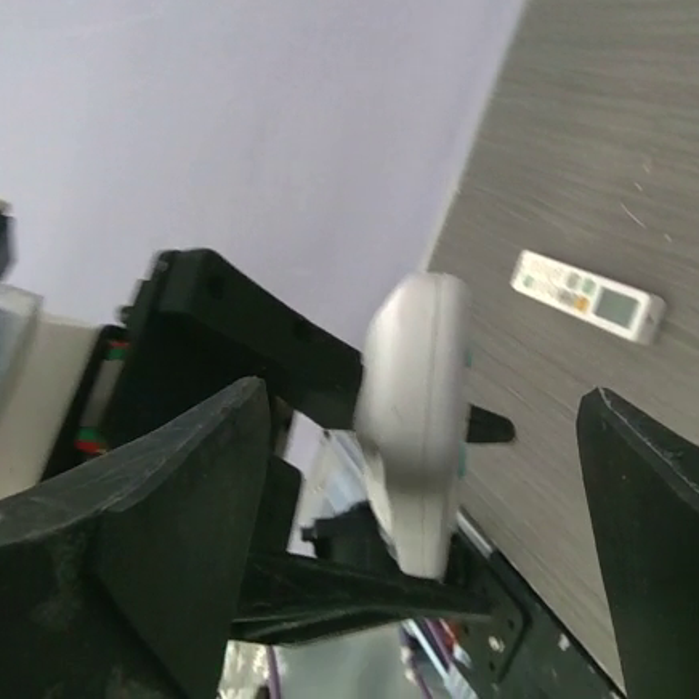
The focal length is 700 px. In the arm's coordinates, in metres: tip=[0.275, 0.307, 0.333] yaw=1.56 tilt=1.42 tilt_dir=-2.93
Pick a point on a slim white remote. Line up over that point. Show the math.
Slim white remote: at (581, 294)
Where the gripper would land: (433, 397)
Gap right in the picture ≈ -0.208 m (as if seen from straight overhead; perspective puts the point's pixel right of the landing spot)
Gap up in the picture ≈ 0.188 m
Picture right, in the arm's axes = (cos(yaw), sin(yaw)) = (cos(1.56), sin(1.56)) = (0.011, 1.000)
Picture up, in the arm's axes = (-sin(yaw), cos(yaw)) = (-1.000, 0.011)
Move = gap right × picture right + gap up × picture up = -0.208 × (0.011, 1.000) + 0.188 × (-1.000, 0.011) = (-0.190, -0.206) m
New position = tip + move = (0.275, 0.307) + (-0.190, -0.206) = (0.085, 0.101) m
Length of the move = √((-0.190)² + (-0.206)²) = 0.280 m
Lined up already (within 0.02 m)? 0.280 ≥ 0.02, so no
